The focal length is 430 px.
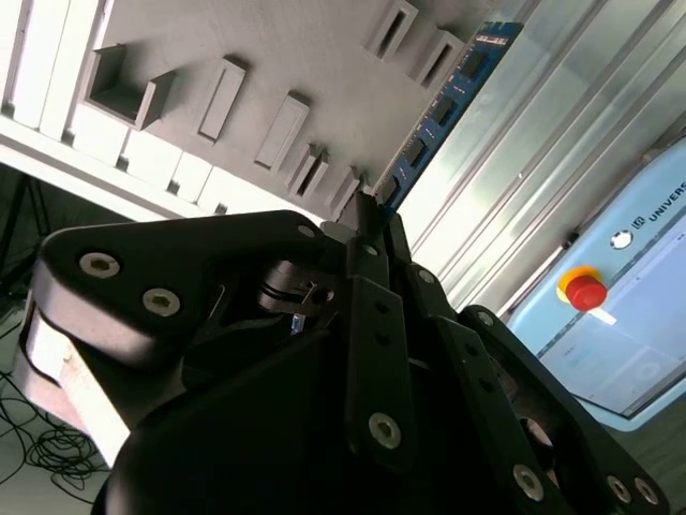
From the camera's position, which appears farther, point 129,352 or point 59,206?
point 59,206

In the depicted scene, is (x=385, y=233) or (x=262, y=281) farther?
(x=385, y=233)

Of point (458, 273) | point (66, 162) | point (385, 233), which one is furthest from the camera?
point (458, 273)

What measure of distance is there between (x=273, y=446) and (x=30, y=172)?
1.139 ft

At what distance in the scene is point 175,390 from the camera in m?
0.072

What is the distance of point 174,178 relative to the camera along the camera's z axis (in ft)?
1.073

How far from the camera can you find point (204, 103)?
0.924 feet

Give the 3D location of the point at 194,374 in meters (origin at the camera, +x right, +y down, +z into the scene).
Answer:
(-0.027, 0.022, 0.078)

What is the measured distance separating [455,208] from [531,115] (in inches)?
3.52

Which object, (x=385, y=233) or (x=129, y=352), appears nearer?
(x=129, y=352)

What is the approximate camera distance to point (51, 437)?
1464mm

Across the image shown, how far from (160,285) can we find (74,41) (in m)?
0.284

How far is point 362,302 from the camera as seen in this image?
0.314 feet

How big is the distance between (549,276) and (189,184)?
0.306 meters

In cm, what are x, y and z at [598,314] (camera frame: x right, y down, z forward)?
(23.3, 5.5, 38.1)

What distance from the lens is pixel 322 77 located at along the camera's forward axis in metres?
0.289

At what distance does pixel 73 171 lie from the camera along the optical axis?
32.1 centimetres

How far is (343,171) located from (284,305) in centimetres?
22.6

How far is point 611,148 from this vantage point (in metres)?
0.334

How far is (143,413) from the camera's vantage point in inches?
2.61

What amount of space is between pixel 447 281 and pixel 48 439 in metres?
1.672

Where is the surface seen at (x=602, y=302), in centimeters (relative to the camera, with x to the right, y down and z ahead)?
(21.3, 3.9, 34.4)

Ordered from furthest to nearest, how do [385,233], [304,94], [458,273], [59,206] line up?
[59,206]
[458,273]
[304,94]
[385,233]
